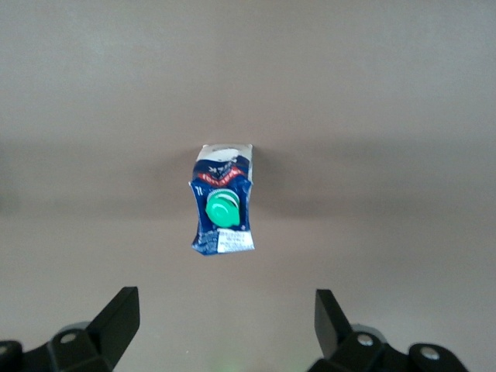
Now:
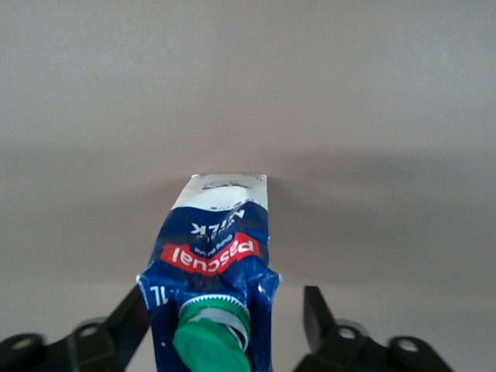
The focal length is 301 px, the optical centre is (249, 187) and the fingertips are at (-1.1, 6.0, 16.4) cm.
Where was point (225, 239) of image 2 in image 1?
[226, 171]
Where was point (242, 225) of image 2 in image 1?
[235, 164]
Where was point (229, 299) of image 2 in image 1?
[229, 191]
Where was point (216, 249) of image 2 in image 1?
[222, 176]
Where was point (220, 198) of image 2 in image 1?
[223, 155]
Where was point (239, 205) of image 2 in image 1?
[234, 157]
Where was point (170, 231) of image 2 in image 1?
[199, 167]
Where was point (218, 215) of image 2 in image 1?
[223, 163]
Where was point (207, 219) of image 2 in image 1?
[216, 165]
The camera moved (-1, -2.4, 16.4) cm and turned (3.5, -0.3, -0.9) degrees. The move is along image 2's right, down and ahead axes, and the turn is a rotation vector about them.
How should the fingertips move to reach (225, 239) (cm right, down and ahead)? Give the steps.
Same point in image 1: (226, 171)
Lens distortion: small
With the camera's turn undone = (226, 171) rotated by (-3.5, 0.3, 0.9) degrees = (228, 189)
Parallax in y = 189 - 239 = -50 px
Pixels from centre = 189 - 187 = 2 px
Depth = (focal length * move down - pixels from centre * move ahead) / parallax = (301 * (-2.4) - 2 * 16.4) / (-50) = (-722.4 - 32.8) / (-50) = -755.2 / (-50) = 15.1 cm
Right of the camera = (x - centre x) * depth / focal length = (225 - 249) * 15.1 / 301 = -1.2 cm
Down from the camera = (y - centre y) * depth / focal length = (239 - 187) * 15.1 / 301 = 2.6 cm
Offset = (right, down, depth) - fingertips = (-1.2, 2.6, 15.1) - (-1.1, 6.0, 16.4) = (-0.1, -3.4, -1.3) cm
Would the fingertips close on that exact spot? no
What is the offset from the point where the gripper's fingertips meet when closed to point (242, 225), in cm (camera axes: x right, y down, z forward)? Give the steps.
Same point in image 1: (235, 164)
Lens distortion: small
With the camera's turn undone = (235, 164) rotated by (-3.5, 0.3, 0.9) degrees = (237, 182)
Parallax in y = 182 - 225 = -43 px
Pixels from centre = 182 - 187 = -5 px
Depth = (focal length * move down - pixels from centre * move ahead) / parallax = (301 * (-2.4) - (-5) * 16.4) / (-43) = (-722.4 - (-82)) / (-43) = -640.4 / (-43) = 14.9 cm
Right of the camera = (x - centre x) * depth / focal length = (242 - 249) * 14.9 / 301 = -0.3 cm
Down from the camera = (y - centre y) * depth / focal length = (225 - 187) * 14.9 / 301 = 1.9 cm
Offset = (right, down, depth) - fingertips = (-0.3, 1.9, 14.9) - (-1.1, 6.0, 16.4) = (0.8, -4.1, -1.5) cm
Would the fingertips close on that exact spot? no
